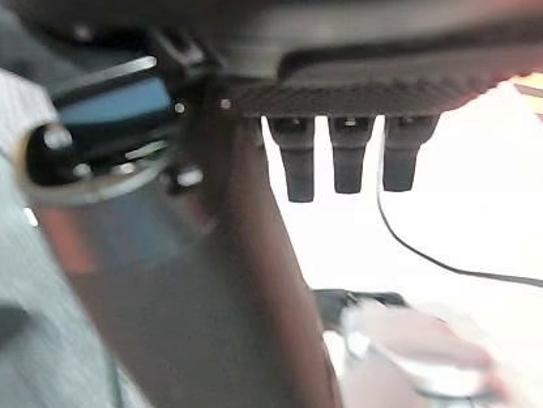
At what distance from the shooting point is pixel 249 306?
0.212 feet

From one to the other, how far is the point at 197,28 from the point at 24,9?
19mm

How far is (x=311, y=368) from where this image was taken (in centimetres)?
8.3

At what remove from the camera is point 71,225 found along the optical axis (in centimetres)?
5.2

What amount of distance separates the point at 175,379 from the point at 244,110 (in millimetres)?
47

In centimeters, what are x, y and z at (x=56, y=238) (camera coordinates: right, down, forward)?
(-2.8, 0.5, 5.4)

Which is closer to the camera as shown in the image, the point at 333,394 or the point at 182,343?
the point at 182,343

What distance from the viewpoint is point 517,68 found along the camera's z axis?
53mm

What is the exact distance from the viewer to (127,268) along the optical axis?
5.6 cm

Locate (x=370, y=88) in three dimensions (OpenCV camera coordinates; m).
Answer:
(0.016, -0.018, 0.062)

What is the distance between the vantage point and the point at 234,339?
6.6 cm

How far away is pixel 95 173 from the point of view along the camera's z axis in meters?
0.054

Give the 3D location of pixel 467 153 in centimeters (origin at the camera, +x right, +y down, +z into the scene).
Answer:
(30.2, -7.8, 58.5)

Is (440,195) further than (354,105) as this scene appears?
Yes

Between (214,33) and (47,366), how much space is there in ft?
2.403

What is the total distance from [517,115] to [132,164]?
0.674 m

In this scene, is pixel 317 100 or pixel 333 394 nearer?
pixel 317 100

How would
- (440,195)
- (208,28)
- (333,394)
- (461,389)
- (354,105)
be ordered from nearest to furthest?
1. (208,28)
2. (354,105)
3. (333,394)
4. (461,389)
5. (440,195)

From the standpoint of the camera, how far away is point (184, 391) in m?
0.070

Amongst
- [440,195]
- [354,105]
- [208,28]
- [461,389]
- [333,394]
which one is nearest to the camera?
[208,28]

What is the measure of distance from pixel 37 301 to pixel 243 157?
72.6 centimetres

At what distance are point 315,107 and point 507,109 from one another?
25.29 inches

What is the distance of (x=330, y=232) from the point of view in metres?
0.586
